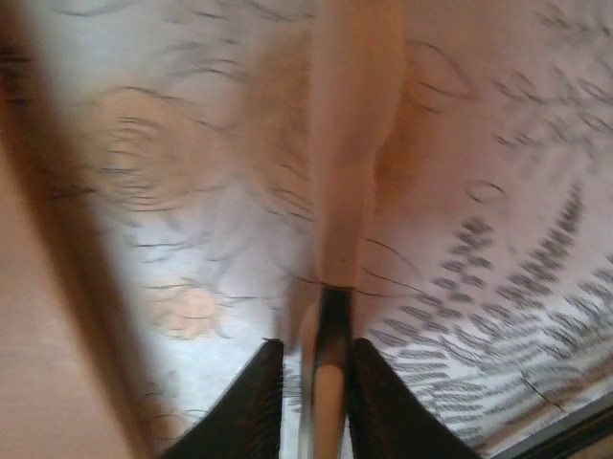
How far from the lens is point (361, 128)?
75 mm

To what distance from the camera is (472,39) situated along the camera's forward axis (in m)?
0.07

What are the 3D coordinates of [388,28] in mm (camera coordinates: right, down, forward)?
(15, -37, 68)

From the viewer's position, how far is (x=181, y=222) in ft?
0.27

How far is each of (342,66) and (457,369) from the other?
0.08m

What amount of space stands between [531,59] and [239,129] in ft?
0.19

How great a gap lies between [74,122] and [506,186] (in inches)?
3.57

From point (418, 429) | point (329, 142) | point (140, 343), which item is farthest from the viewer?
point (140, 343)

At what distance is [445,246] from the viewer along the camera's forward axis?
0.283 ft

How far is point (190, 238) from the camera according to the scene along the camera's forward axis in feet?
0.28

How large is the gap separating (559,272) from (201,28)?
3.77 inches

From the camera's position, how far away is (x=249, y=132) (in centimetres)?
7.5

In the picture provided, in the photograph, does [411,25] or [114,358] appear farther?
[114,358]

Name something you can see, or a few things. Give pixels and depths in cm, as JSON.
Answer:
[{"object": "slender rod", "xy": [340, 192], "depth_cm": 8.0}]

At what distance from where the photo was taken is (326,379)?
0.286 feet

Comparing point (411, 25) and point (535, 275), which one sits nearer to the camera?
point (411, 25)

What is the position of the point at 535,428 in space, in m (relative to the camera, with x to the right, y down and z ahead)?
(0.070, 0.060, 0.113)

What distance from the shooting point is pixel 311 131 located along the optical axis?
75 millimetres
